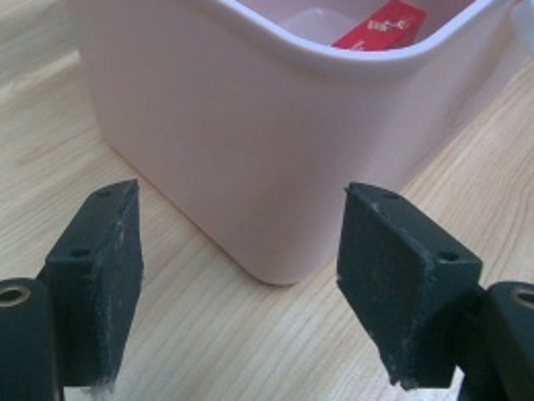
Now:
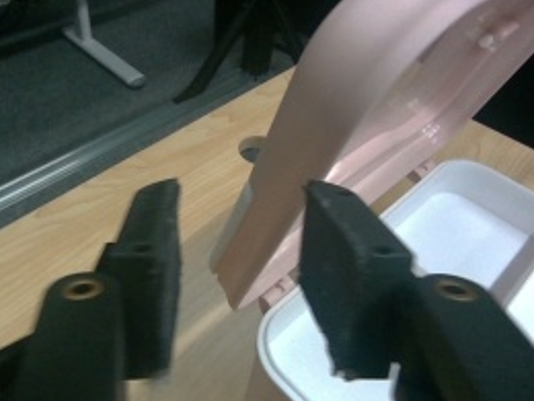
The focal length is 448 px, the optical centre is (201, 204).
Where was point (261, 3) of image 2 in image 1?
out of view
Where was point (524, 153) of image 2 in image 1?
out of view
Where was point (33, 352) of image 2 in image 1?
on the gripper
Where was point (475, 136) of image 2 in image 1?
out of view
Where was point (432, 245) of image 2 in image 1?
out of view
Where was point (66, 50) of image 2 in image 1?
out of view
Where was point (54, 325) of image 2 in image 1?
on the gripper
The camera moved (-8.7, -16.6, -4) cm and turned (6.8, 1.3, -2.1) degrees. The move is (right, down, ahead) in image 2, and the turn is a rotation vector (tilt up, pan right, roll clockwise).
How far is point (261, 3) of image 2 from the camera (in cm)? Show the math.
Same point in image 1: out of view, so can't triangulate
Depth by eye ≈ 150.1 cm
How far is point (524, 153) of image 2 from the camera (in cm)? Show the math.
Same point in image 1: out of view, so can't triangulate
Depth by eye ≈ 52.2 cm
